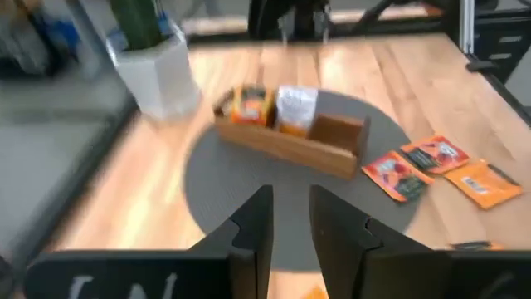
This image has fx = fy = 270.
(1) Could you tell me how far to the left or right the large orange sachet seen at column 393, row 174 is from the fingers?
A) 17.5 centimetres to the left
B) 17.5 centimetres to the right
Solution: B
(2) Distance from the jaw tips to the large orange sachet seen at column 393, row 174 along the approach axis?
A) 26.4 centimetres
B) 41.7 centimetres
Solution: A
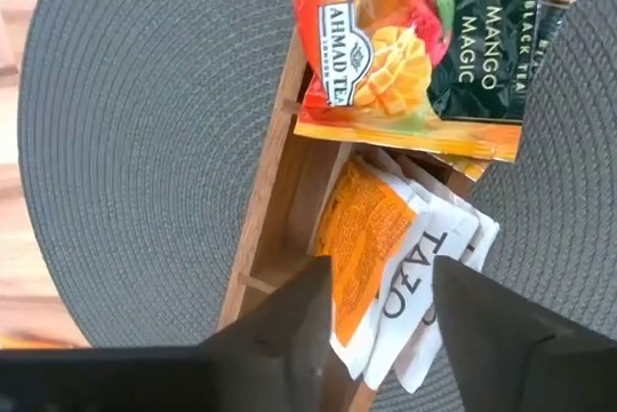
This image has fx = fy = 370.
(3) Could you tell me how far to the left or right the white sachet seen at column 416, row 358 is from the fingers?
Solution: 1.1 centimetres to the right.
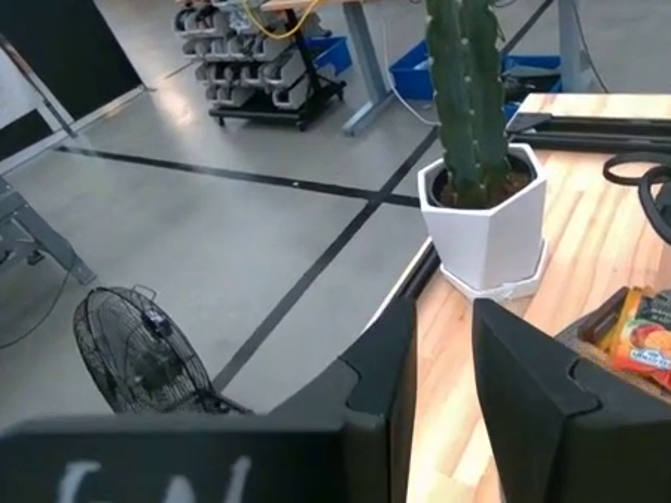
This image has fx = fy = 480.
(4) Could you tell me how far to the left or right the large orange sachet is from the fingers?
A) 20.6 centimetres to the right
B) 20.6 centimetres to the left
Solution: A
